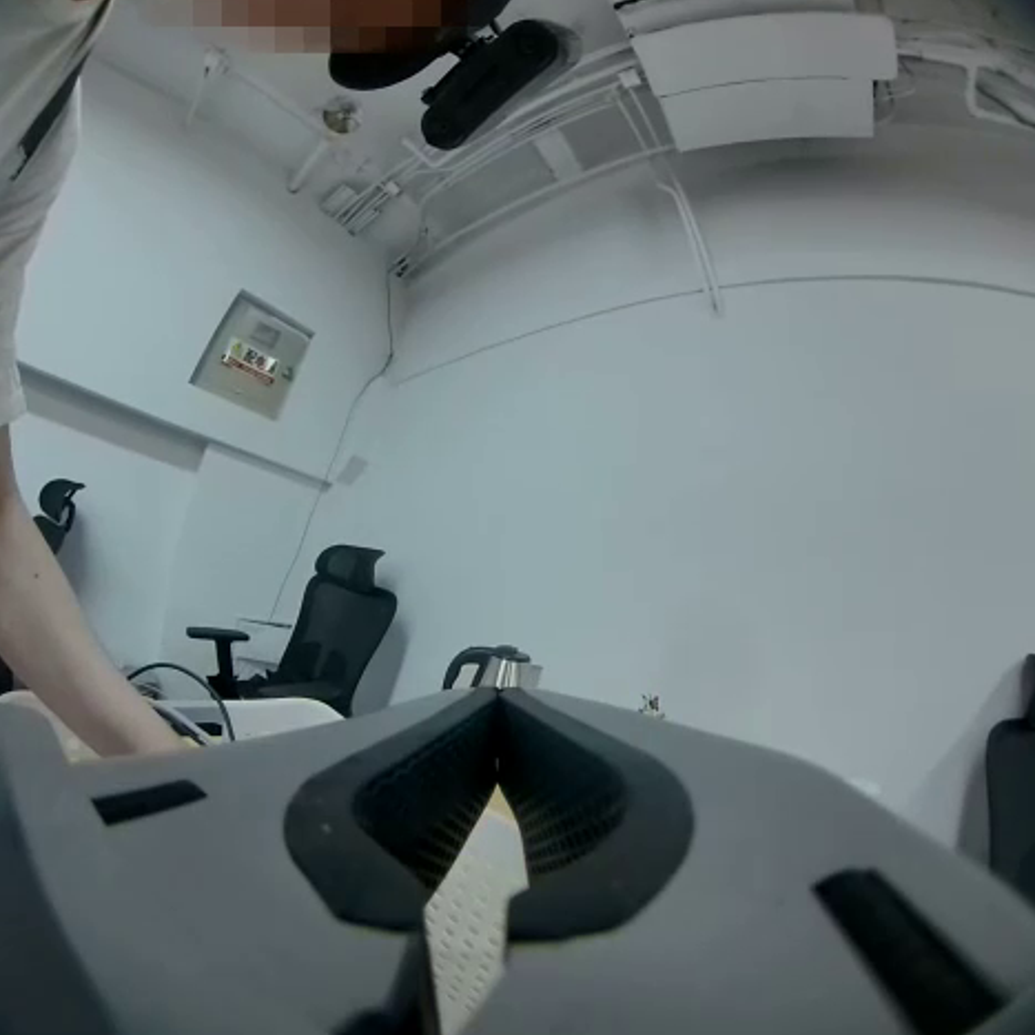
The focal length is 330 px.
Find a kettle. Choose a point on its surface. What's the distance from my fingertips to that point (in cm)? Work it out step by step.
Where the fingertips would meet: at (470, 687), depth ≈ 10.7 cm
Kettle: at (504, 668), depth ≈ 69.2 cm
Ahead = object depth − fingertip depth = 69.2 − 10.7 = 58.5 cm
Right of the fingertips ≈ 3.5 cm
Down from the fingertips ≈ 24.5 cm
Distance = √(ahead² + right² + down²) = √(58.5² + 3.5² + 24.5²) = 63.5 cm
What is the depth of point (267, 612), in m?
1.506
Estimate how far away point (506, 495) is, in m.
1.117
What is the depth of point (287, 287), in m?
1.397
